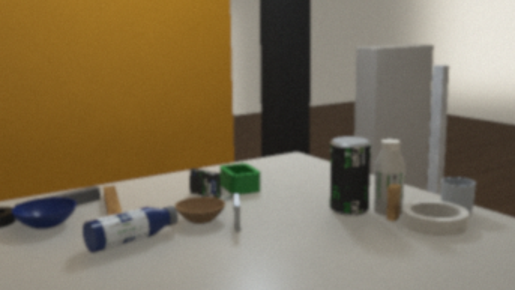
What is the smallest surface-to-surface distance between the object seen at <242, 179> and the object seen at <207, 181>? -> 1.0 in
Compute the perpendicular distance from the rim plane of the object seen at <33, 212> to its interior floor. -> 1.1 in
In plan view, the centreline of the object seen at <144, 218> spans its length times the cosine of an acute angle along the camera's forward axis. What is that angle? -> 49°
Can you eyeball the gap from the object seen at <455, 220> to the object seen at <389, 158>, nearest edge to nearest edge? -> 0.6 in
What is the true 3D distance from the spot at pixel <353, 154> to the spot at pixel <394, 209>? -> 4.3 in
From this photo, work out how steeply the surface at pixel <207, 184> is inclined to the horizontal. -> 90°
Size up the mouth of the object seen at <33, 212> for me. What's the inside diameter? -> 3.8 in
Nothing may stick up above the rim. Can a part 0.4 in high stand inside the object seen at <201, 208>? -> yes
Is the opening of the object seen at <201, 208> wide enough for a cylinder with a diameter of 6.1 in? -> no
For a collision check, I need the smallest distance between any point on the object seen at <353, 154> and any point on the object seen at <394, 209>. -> 1.6 in
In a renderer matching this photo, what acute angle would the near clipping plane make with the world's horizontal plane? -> 78°
